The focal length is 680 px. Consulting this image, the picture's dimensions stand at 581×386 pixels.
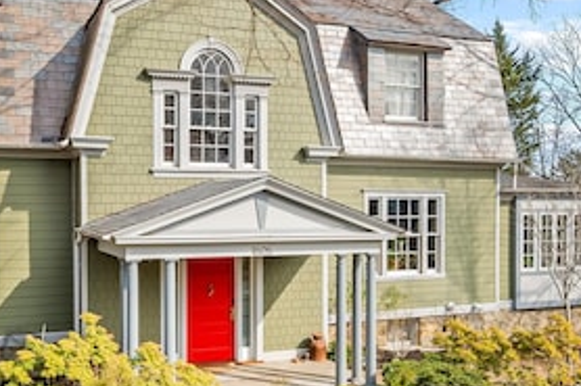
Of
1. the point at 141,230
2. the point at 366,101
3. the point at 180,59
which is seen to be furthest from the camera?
the point at 366,101

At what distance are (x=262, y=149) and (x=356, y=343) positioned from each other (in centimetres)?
386

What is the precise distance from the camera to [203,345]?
1254 cm

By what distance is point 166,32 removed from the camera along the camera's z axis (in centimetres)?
1183

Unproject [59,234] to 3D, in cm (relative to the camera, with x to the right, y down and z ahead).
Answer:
(-399, 72, 1127)

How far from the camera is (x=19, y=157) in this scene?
429 inches

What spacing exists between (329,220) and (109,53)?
4.72 meters

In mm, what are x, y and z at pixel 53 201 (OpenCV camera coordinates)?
(-4092, 140, 11232)

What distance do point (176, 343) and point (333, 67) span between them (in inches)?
249

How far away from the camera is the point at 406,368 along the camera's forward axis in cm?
1101

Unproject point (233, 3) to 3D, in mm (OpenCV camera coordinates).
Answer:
(-1103, -3566, 12497)

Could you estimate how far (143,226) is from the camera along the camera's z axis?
9938mm

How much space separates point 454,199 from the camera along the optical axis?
50.4 ft

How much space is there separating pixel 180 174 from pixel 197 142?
2.34 feet

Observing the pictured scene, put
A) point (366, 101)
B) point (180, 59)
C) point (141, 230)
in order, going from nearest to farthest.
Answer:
point (141, 230)
point (180, 59)
point (366, 101)

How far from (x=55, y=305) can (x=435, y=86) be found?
9.04 metres

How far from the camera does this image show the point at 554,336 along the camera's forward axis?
12.4 meters

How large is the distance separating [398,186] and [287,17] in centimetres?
435

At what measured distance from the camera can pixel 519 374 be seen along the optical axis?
37.4 ft

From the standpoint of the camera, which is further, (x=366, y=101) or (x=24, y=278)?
(x=366, y=101)

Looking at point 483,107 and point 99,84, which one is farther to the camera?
point 483,107

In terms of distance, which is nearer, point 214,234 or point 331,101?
point 214,234

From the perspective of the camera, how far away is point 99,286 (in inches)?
446
